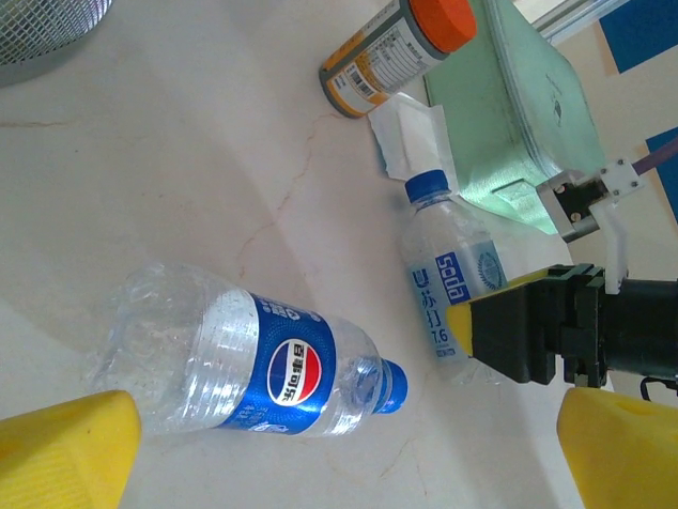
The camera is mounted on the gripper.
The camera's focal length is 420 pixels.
camera-to-spot at pixel [591, 21] minus camera-to-spot at pixel [284, 460]? No need to be exact. 17 inches.
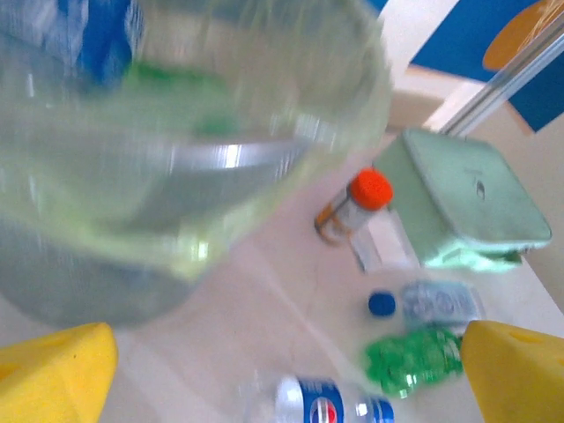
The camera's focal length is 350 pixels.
camera-to-spot at pixel [214, 353] minus camera-to-spot at pixel [354, 126]? No need to be exact. 8 inches.
